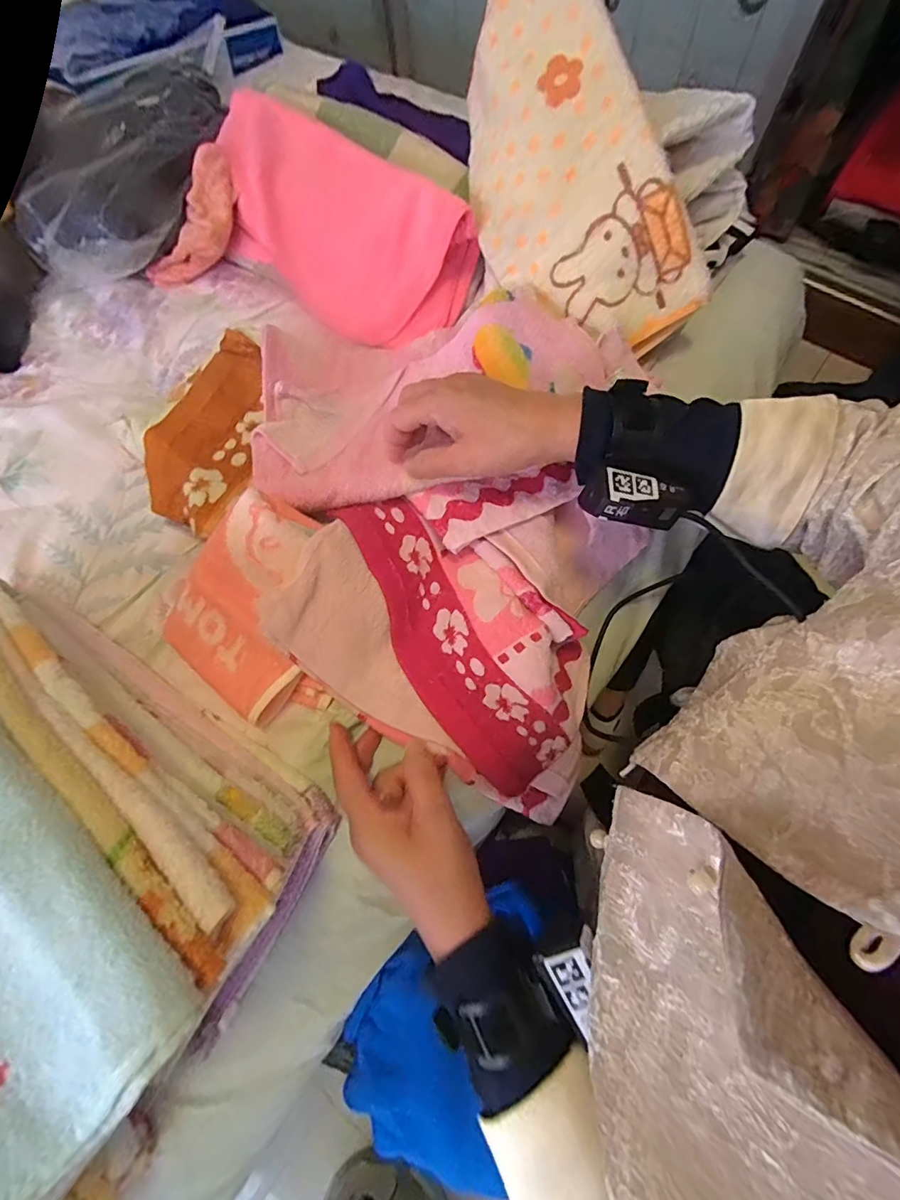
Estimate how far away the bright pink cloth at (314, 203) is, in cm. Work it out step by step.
Edge pixels: (191, 180), (471, 295)
Real span ~ 31.4 cm
Apparent span = sqrt((471 - 191)**2 + (295 - 180)**2) = 303 px
Focal length ~ 490 px
Distance = focal length * real span / apparent span = 490 * 31.4 / 303 = 50.8 cm
